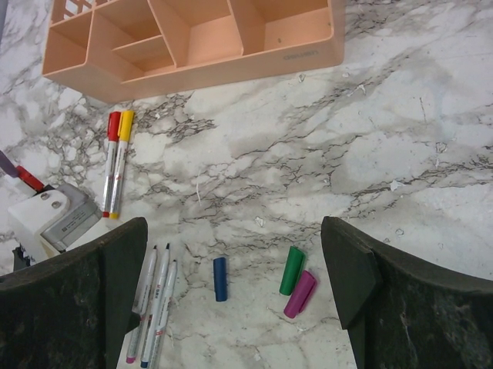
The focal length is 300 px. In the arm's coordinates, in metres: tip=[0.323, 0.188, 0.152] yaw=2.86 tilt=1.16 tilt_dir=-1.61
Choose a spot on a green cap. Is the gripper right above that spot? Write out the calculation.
Green cap: pixel (293, 269)
Going straight down, the gripper lands at: (312, 235)
Offset right in the image ≈ -0.016 m
Offset up in the image ≈ -0.030 m
Image right, in the arm's axes = (cos(yaw), sin(yaw)) = (cos(2.86), sin(2.86)) = (-0.961, 0.278)
Image up, in the arm's axes = (-sin(yaw), cos(yaw)) = (-0.278, -0.961)
Move = offset right * image right + offset up * image up = -0.016 * (-0.961, 0.278) + (-0.030) * (-0.278, -0.961) = (0.024, 0.024) m
Goal = tip + move = (0.323, 0.188) + (0.024, 0.024) = (0.347, 0.212) m
Length of the move = sqrt(0.024^2 + 0.024^2) = 0.034 m
Lined up (within 0.02 m)? 0.034 >= 0.02, so no
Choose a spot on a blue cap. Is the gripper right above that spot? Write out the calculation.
Blue cap: pixel (219, 263)
Going straight down, the gripper lands at: (312, 235)
Offset right in the image ≈ -0.091 m
Offset up in the image ≈ -0.024 m
Image right, in the arm's axes = (cos(yaw), sin(yaw)) = (cos(2.86), sin(2.86)) = (-0.961, 0.278)
Image up, in the arm's axes = (-sin(yaw), cos(yaw)) = (-0.278, -0.961)
Move = offset right * image right + offset up * image up = -0.091 * (-0.961, 0.278) + (-0.024) * (-0.278, -0.961) = (0.094, -0.002) m
Goal = tip + move = (0.323, 0.188) + (0.094, -0.002) = (0.417, 0.186) m
Length of the move = sqrt(0.094^2 + (-0.002)^2) = 0.094 m
Lined up (within 0.02 m)? 0.094 >= 0.02, so no
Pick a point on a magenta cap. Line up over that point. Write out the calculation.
Magenta cap: pixel (303, 291)
Going straight down, the gripper lands at: (312, 235)
Offset right in the image ≈ -0.008 m
Offset up in the image ≈ -0.047 m
Image right, in the arm's axes = (cos(yaw), sin(yaw)) = (cos(2.86), sin(2.86)) = (-0.961, 0.278)
Image up, in the arm's axes = (-sin(yaw), cos(yaw)) = (-0.278, -0.961)
Move = offset right * image right + offset up * image up = -0.008 * (-0.961, 0.278) + (-0.047) * (-0.278, -0.961) = (0.021, 0.043) m
Goal = tip + move = (0.323, 0.188) + (0.021, 0.043) = (0.344, 0.231) m
Length of the move = sqrt(0.021^2 + 0.043^2) = 0.048 m
Lined up to begin with (within 0.02 m)? 0.048 >= 0.02, so no
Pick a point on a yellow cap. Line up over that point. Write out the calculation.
Yellow cap: pixel (127, 115)
Going straight down, the gripper lands at: (312, 235)
Offset right in the image ≈ -0.228 m
Offset up in the image ≈ 0.158 m
Image right, in the arm's axes = (cos(yaw), sin(yaw)) = (cos(2.86), sin(2.86)) = (-0.961, 0.278)
Image up, in the arm's axes = (-sin(yaw), cos(yaw)) = (-0.278, -0.961)
Move = offset right * image right + offset up * image up = -0.228 * (-0.961, 0.278) + 0.158 * (-0.278, -0.961) = (0.175, -0.215) m
Goal = tip + move = (0.323, 0.188) + (0.175, -0.215) = (0.498, -0.027) m
Length of the move = sqrt(0.175^2 + (-0.215)^2) = 0.277 m
Lined up to begin with (within 0.02 m)? 0.277 >= 0.02, so no
